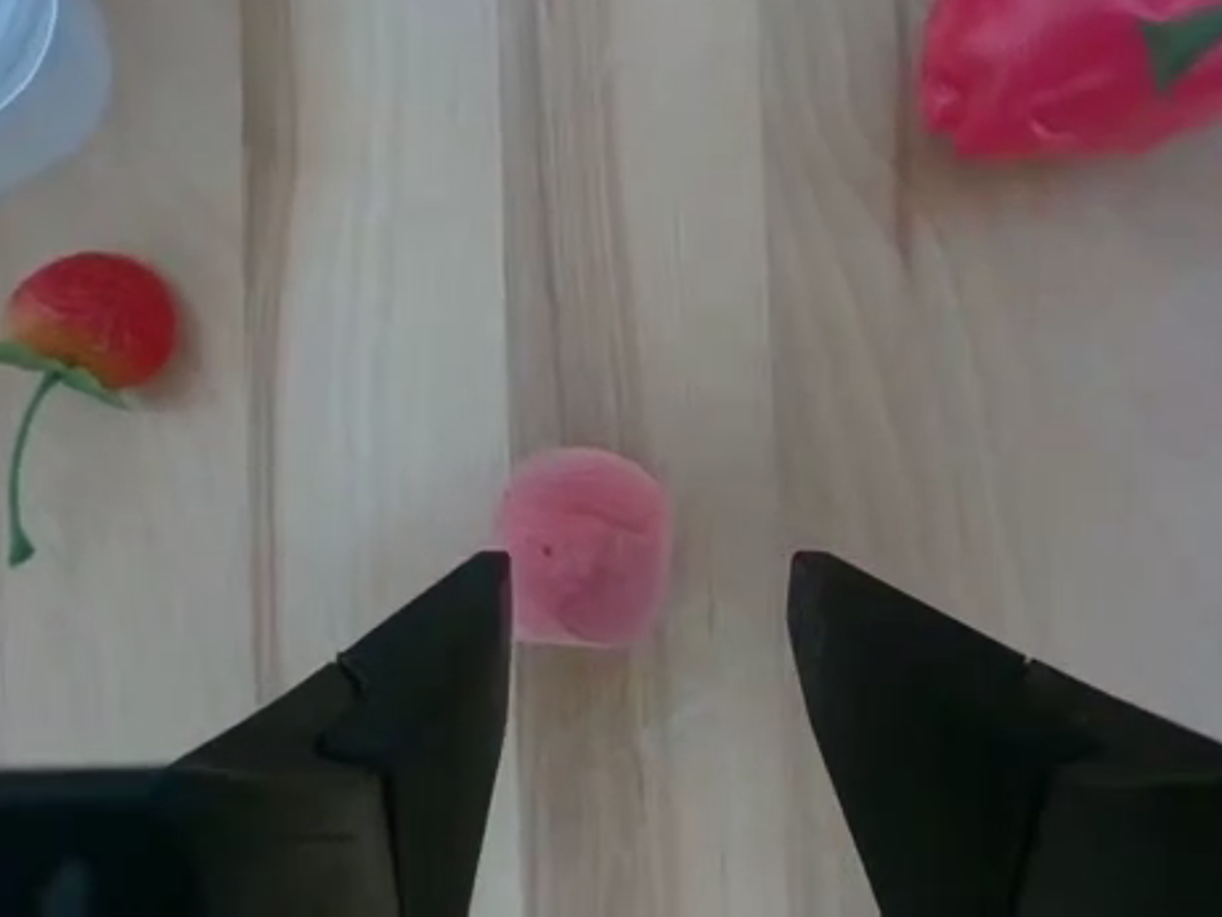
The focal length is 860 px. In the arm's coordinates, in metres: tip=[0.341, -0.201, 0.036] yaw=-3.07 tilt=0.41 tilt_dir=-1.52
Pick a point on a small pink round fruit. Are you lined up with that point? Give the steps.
Small pink round fruit: pixel (581, 518)
Spot straight below the gripper: (646, 580)
Offset right in the picture: about -0.009 m
Offset up in the picture: about 0.010 m
Picture right, in the arm's axes = (cos(yaw), sin(yaw)) = (cos(-3.07), sin(-3.07)) = (-0.997, -0.072)
Picture up, in the arm's axes = (-sin(yaw), cos(yaw)) = (0.072, -0.997)
Move = offset right * picture right + offset up * picture up = -0.009 * (-0.997, -0.072) + 0.010 * (0.072, -0.997) = (0.010, -0.009) m
New position = tip + move = (0.341, -0.201) + (0.010, -0.009) = (0.351, -0.210) m
Distance to move = sqrt(0.010^2 + (-0.009)^2) = 0.013 m
Lined up (within 0.02 m)? 0.013 < 0.02, so yes
